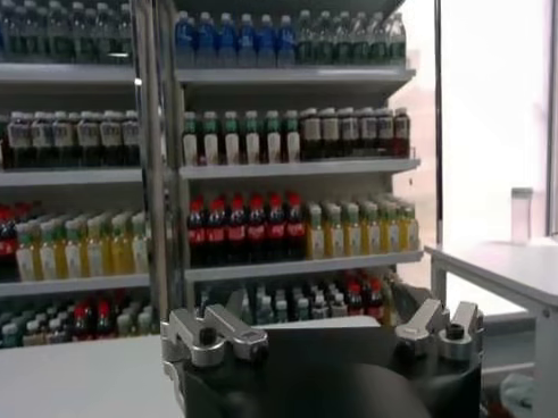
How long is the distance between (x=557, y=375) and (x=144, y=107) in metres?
1.287

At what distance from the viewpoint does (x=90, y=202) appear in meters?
1.584

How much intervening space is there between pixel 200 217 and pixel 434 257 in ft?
2.637

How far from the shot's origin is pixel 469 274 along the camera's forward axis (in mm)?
1017

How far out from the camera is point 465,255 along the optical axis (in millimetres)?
1083

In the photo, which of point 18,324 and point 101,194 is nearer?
point 18,324

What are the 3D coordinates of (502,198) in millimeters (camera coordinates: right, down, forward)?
(1241, -60, 1986)

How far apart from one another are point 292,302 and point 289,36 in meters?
0.986

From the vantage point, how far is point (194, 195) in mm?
1568

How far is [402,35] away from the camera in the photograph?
137.0 centimetres

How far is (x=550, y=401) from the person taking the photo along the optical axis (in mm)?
750

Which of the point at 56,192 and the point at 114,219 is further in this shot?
the point at 56,192

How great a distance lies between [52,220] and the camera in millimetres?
1349

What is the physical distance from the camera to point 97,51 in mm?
1333

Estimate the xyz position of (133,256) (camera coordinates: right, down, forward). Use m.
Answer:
(-0.494, 0.162, 1.329)

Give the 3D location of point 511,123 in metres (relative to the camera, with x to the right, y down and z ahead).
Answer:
(1.273, -0.469, 1.956)

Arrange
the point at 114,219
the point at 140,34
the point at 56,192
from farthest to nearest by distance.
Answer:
the point at 56,192, the point at 114,219, the point at 140,34

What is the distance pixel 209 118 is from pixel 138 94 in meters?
0.244

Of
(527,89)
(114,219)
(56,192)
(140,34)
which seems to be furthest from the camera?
(527,89)

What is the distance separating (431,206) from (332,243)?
727 mm

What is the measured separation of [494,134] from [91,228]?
1965 millimetres

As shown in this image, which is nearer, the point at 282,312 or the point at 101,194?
the point at 282,312

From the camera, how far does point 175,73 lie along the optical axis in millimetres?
1316
